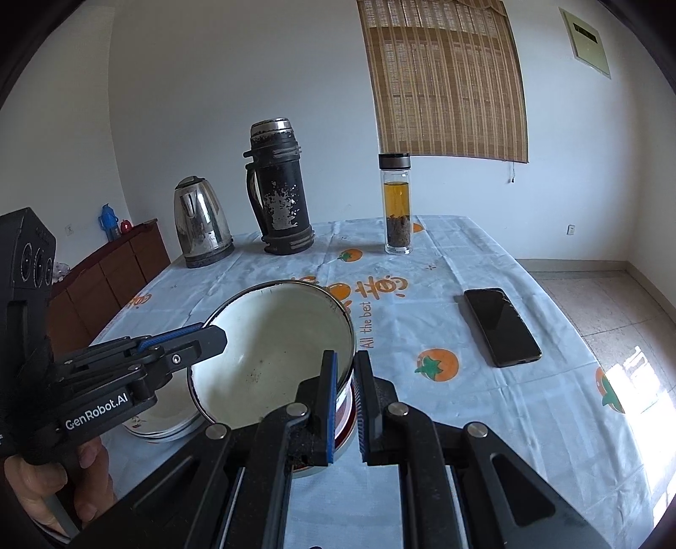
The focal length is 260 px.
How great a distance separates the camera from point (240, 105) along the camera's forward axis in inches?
57.21

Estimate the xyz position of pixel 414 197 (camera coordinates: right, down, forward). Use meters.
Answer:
(0.537, -0.674, 1.746)

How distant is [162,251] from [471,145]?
2.882 meters

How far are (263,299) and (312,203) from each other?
1798 millimetres

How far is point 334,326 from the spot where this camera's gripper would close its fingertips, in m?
0.029

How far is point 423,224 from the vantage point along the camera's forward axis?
711 millimetres

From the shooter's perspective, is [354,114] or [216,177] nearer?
[354,114]

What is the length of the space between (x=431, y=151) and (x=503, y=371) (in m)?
1.754

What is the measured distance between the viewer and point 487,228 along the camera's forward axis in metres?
1.764

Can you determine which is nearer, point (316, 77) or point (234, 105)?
point (316, 77)

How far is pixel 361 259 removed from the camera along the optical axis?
553 mm

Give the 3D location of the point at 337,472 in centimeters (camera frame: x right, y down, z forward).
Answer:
(-0.3, 16.6, 19.4)

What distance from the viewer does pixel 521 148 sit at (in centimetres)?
137.9

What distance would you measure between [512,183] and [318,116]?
151.1 cm

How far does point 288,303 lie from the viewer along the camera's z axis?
17.5cm

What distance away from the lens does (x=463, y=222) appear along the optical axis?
702mm

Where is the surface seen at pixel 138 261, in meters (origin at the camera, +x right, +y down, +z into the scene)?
(-1.842, -0.270, 1.831)

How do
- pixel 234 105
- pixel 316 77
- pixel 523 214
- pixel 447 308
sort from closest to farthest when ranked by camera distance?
1. pixel 447 308
2. pixel 316 77
3. pixel 234 105
4. pixel 523 214

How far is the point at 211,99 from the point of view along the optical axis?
141.3 centimetres

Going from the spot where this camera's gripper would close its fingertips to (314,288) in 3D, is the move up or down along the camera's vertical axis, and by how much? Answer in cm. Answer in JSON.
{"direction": "up", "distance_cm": 3.8}

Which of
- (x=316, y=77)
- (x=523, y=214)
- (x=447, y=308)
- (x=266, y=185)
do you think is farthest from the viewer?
(x=523, y=214)

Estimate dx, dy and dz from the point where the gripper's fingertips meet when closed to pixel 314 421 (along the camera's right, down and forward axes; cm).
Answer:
(-1.0, 0.5, -5.4)

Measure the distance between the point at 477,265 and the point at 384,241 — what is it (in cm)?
23.7

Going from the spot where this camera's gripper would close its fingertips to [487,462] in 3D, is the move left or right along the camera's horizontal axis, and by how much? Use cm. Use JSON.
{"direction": "right", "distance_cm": 3.8}

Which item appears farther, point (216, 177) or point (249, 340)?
point (216, 177)

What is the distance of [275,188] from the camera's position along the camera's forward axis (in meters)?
0.541

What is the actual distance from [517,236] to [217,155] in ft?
8.210
